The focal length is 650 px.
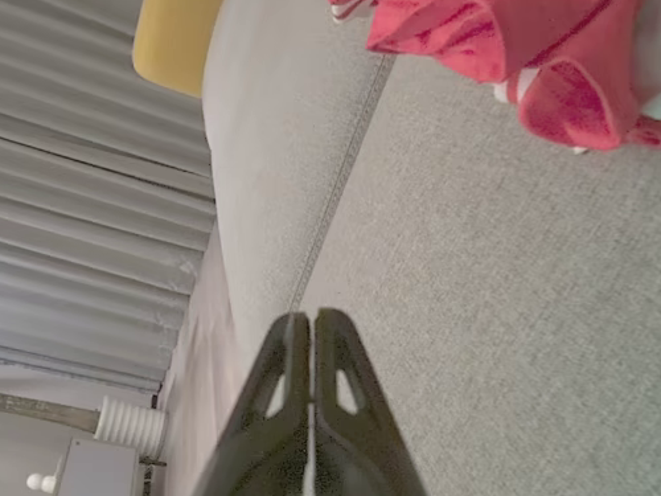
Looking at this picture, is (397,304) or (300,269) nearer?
(397,304)

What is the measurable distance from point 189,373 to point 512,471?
3144 mm

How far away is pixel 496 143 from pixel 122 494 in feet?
9.705

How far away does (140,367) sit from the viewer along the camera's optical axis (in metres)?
4.050

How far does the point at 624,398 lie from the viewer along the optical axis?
0.156 m

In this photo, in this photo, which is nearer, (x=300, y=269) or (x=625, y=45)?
(x=625, y=45)

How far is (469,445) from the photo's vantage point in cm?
20.2

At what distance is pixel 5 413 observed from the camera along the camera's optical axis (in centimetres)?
337.2

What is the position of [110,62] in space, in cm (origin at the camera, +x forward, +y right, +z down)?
(345.0, -116.4, -97.6)

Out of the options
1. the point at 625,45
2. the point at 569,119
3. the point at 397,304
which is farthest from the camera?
the point at 397,304

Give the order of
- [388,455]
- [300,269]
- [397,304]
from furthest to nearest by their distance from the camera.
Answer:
1. [300,269]
2. [397,304]
3. [388,455]

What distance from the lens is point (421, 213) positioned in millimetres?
278

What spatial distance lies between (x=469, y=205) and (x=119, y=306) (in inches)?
154.08

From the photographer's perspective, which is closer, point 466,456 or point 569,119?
point 569,119

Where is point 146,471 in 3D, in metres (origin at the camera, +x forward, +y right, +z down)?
(3.269, -0.950, 1.152)

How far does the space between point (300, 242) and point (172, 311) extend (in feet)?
11.498

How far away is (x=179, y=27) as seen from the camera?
8.820ft

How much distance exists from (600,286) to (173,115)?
3.636 metres

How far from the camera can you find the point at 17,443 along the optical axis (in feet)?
10.772

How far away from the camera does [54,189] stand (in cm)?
360.5

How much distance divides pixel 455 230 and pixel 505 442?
0.279 feet

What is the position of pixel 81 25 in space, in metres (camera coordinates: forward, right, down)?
(3.367, -1.286, -1.144)

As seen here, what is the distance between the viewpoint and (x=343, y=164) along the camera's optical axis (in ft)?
1.961
